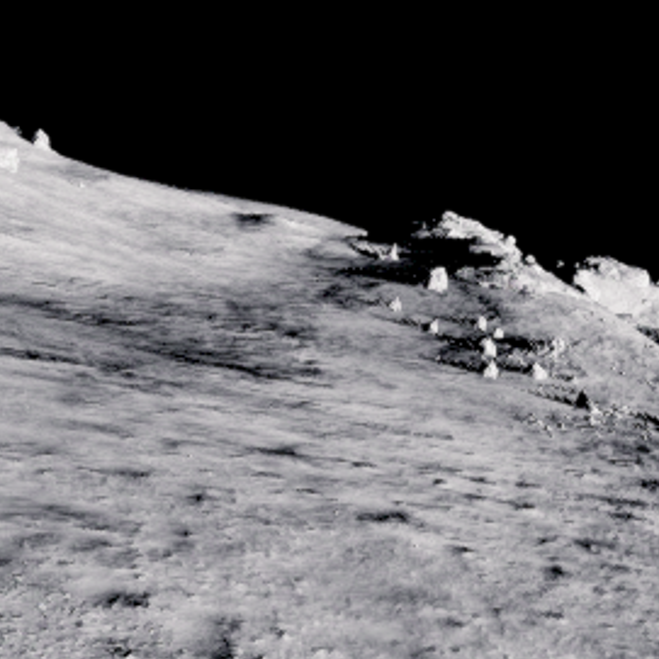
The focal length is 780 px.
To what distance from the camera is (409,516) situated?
47.4 feet

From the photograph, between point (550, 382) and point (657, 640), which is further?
point (550, 382)

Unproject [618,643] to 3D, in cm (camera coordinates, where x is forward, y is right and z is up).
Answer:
(1119, 396, -407)

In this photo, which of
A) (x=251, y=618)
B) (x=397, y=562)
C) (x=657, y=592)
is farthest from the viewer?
(x=657, y=592)

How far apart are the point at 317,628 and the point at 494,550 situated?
603cm

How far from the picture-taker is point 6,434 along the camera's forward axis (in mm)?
11815

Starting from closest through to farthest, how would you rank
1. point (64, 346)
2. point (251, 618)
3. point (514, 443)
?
point (251, 618) → point (64, 346) → point (514, 443)

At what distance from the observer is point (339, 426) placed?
71.5 feet

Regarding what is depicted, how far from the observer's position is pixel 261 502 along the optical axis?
12.6 metres

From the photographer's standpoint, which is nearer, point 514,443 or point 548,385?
point 514,443

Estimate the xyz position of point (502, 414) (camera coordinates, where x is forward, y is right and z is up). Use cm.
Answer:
(3618, 800, -364)

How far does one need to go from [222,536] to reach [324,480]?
4764 mm

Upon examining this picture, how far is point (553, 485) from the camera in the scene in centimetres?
2237

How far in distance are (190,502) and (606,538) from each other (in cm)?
1013

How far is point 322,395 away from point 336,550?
1623 centimetres

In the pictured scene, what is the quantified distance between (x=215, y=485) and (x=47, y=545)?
13.9ft

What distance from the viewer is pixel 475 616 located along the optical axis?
1054cm

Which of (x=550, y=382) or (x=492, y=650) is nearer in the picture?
(x=492, y=650)

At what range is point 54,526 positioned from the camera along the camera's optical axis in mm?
9115

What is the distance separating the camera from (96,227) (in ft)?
268

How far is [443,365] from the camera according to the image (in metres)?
51.1

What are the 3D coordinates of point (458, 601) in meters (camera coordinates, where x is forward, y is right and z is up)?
(10.90, 1.75, -3.36)

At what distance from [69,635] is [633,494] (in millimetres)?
20911
